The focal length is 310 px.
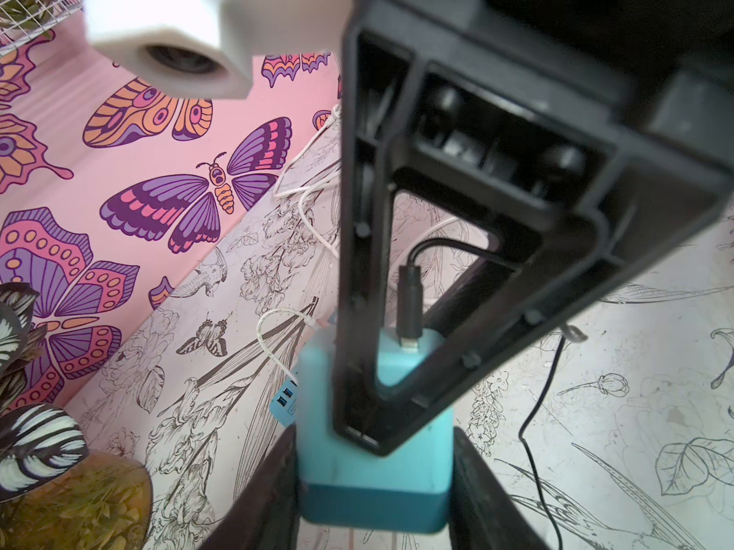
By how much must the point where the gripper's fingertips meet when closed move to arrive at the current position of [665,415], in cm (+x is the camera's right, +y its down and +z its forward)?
(23.6, 5.6, 14.5)

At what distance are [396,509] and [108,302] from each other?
0.62 meters

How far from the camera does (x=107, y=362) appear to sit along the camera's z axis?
1.679 feet

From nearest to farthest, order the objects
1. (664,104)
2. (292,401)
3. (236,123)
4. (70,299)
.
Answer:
(664,104) → (292,401) → (70,299) → (236,123)

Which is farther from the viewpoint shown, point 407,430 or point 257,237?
point 257,237

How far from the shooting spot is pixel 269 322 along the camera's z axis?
0.44m

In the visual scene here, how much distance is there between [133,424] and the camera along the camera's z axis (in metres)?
0.42

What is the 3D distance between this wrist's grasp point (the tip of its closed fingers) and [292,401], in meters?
0.26

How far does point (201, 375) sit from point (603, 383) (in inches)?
18.22

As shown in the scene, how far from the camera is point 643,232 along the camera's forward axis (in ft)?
0.15

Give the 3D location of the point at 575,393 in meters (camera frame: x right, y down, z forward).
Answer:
(0.185, 0.098, 0.270)

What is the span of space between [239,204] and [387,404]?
65.3 cm

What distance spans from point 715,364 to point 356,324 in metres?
0.35

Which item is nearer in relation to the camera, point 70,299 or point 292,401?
point 292,401

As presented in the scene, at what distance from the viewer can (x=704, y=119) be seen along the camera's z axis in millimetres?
41

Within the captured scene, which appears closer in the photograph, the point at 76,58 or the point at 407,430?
the point at 407,430

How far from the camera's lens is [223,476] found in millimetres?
341

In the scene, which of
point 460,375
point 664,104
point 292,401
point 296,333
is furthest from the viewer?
point 296,333

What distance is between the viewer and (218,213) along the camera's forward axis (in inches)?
24.27

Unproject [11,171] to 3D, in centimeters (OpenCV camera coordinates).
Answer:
(-45.5, -12.5, 40.6)

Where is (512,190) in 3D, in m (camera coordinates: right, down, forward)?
(0.025, -0.014, 0.053)

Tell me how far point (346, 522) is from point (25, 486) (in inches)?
9.75

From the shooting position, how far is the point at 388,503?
78mm

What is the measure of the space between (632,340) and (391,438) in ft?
1.04

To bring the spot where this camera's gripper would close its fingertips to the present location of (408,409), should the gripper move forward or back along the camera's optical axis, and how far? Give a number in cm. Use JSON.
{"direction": "back", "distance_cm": 2.8}

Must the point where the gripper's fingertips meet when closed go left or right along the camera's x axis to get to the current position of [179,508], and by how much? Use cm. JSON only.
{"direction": "left", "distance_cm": 20.1}

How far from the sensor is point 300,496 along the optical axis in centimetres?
8.2
